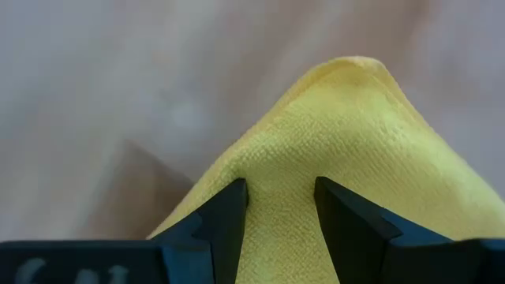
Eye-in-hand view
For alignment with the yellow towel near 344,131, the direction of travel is right.
